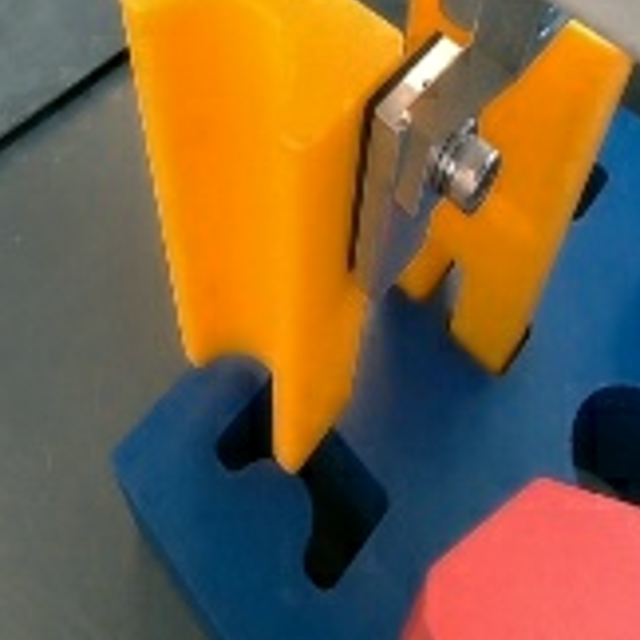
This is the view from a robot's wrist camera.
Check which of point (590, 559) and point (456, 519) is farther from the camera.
Of the two, point (590, 559) and point (456, 519), the farther is point (456, 519).
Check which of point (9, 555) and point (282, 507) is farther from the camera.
Of the two, point (9, 555) and point (282, 507), the farther is point (9, 555).
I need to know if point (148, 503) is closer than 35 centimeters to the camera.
yes
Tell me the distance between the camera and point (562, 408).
The camera's distance to point (562, 408) comes out to 21.0 centimeters.
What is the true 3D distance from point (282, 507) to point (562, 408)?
Going straight from point (282, 507) to point (562, 408) covers 9.6 centimeters.
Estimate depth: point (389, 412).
In this image, the depth of point (389, 412) is roughly 20.7 centimeters.
